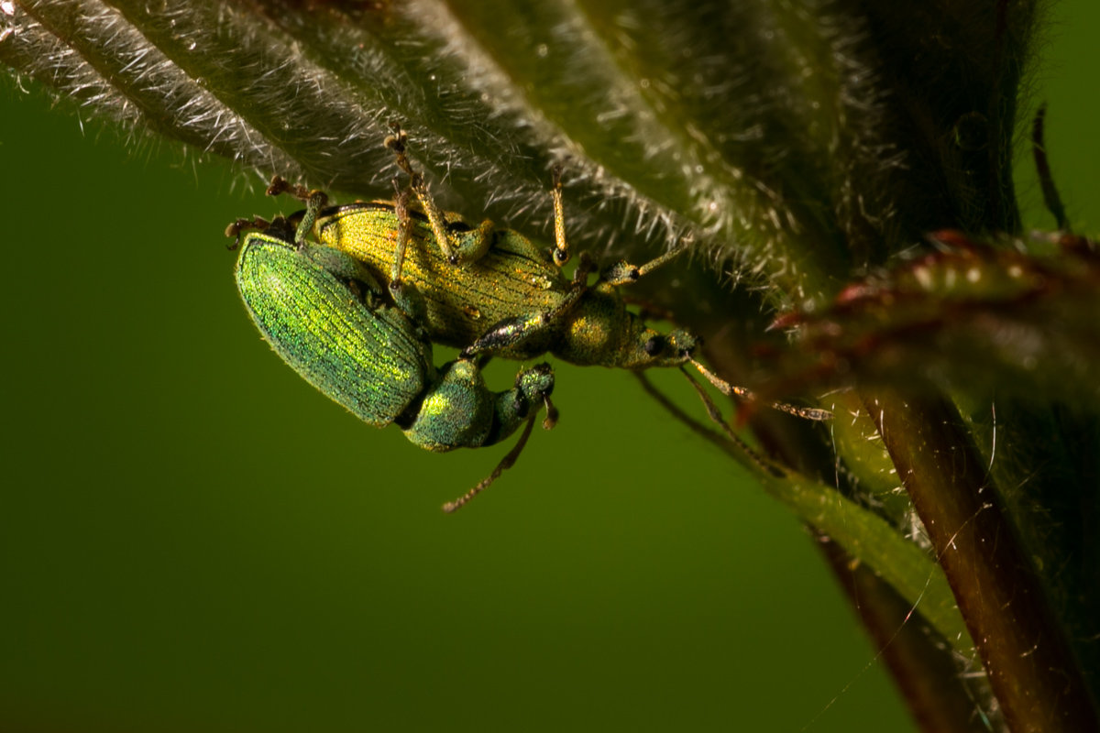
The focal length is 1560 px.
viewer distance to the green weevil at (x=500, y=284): 2.9 centimeters
